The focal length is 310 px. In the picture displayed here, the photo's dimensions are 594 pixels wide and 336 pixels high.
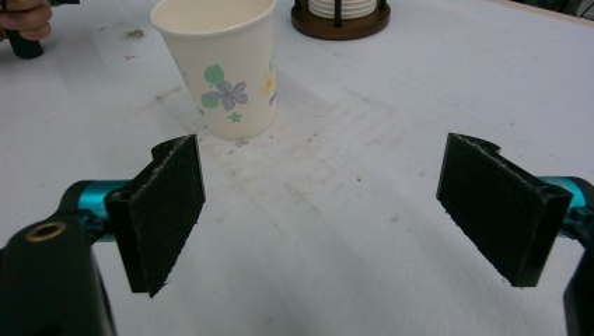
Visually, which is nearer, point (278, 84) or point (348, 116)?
point (348, 116)

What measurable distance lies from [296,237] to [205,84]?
100 mm

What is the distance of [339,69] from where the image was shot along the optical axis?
264 millimetres

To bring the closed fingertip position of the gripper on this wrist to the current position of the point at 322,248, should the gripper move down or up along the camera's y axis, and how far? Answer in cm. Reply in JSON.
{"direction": "down", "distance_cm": 3.2}

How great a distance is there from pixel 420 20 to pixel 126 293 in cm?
34.9

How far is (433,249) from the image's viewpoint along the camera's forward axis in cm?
14.8

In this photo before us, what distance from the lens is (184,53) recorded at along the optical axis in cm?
15.9

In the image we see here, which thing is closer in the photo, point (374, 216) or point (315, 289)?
point (315, 289)

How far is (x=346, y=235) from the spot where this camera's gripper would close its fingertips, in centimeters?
5.4

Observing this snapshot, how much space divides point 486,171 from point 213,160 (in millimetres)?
157

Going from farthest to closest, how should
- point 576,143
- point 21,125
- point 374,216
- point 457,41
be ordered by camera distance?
point 457,41 → point 21,125 → point 576,143 → point 374,216

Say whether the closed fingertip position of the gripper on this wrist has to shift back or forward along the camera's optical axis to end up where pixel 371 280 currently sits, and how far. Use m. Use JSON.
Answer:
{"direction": "forward", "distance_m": 0.028}

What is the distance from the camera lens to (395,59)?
10.56 inches

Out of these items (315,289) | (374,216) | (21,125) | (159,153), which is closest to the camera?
(159,153)

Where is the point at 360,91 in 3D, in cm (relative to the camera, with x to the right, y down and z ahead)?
(5.1, -6.1, 24.0)

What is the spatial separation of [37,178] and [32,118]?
3.12 inches

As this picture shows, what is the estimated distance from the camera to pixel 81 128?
0.763 ft

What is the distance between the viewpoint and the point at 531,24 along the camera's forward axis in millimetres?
294

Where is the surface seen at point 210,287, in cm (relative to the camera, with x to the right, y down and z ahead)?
(-4.0, 5.6, 14.3)

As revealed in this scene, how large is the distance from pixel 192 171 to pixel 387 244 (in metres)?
0.102

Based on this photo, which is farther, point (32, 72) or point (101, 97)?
point (32, 72)

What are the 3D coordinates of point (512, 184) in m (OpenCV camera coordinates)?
(0.054, 0.004, 0.076)

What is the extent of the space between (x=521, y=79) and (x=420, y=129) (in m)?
0.105

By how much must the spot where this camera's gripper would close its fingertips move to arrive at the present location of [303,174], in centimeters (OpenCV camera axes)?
(-0.4, -0.5, 7.4)

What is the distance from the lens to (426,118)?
0.698 feet

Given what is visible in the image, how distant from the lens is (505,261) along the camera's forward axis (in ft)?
0.257

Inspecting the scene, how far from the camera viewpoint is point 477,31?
11.53 inches
